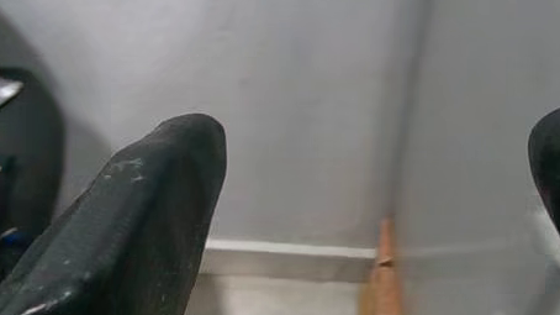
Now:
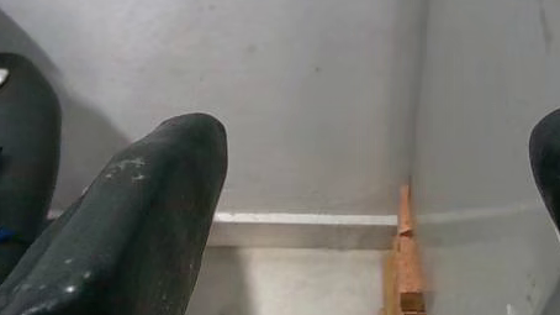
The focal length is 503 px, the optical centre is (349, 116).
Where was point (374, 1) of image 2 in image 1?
[371, 44]
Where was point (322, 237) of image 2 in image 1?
[301, 268]
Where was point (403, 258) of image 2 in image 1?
[382, 288]
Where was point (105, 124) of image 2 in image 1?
[100, 143]
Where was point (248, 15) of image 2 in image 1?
[254, 48]
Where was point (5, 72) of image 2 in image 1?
[19, 85]
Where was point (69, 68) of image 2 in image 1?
[73, 87]
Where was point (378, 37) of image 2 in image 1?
[372, 77]
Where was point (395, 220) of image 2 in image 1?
[374, 253]
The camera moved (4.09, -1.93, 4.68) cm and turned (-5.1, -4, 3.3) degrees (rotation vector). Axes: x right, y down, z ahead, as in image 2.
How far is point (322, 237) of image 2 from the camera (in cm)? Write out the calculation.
Same point in image 1: (301, 268)
Lens distortion: small
With the camera's turn undone = (301, 268) rotated by (5.1, 4, -3.3) degrees = (344, 221)
Disparity in x = 344 - 322 = 22 px
Pixels from centre = 344 - 349 = -5 px
Depth = (focal length * move right - pixels from centre * move ahead) / disparity = (503 * 4.09 - (-5) * 4.68) / 22 = (2057.27 - (-23.4)) / 22 = 2080.67 / 22 = 94.6 cm
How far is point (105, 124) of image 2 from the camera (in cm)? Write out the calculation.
Same point in image 1: (100, 143)
Lens distortion: small
With the camera's turn undone = (100, 143) rotated by (5.1, 4, -3.3) degrees = (143, 111)
Disparity in x = 143 - 105 = 38 px
Pixels from centre = 143 - 349 = -206 px
Depth = (focal length * move right - pixels from centre * move ahead) / disparity = (503 * 4.09 - (-206) * 4.68) / 38 = (2057.27 - (-964.08)) / 38 = 3021.35 / 38 = 79.5 cm
